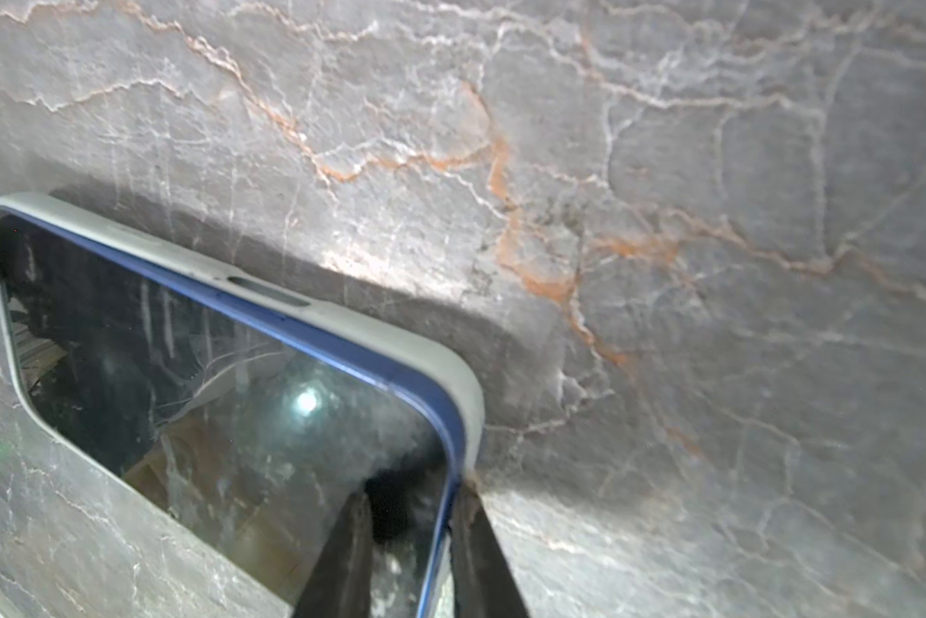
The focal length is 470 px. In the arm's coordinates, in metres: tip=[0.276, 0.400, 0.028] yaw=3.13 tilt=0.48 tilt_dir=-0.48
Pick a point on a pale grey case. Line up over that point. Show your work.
Pale grey case: pixel (374, 324)
Where the gripper would land: (403, 519)
Gap right in the image: about -0.012 m
Gap up in the image: about 0.033 m
Image right, in the arm's axes = (cos(yaw), sin(yaw)) = (cos(3.13), sin(3.13)) = (-1.000, 0.012)
Image up, in the arm's axes = (-sin(yaw), cos(yaw)) = (-0.012, -1.000)
Move = gap right * image right + gap up * image up = -0.012 * (-1.000, 0.012) + 0.033 * (-0.012, -1.000) = (0.012, -0.033) m
New position = tip + move = (0.276, 0.400) + (0.012, -0.033) = (0.288, 0.367) m
Distance to move = sqrt(0.012^2 + (-0.033)^2) = 0.035 m
Lined up before moving (within 0.02 m)? 0.035 >= 0.02, so no
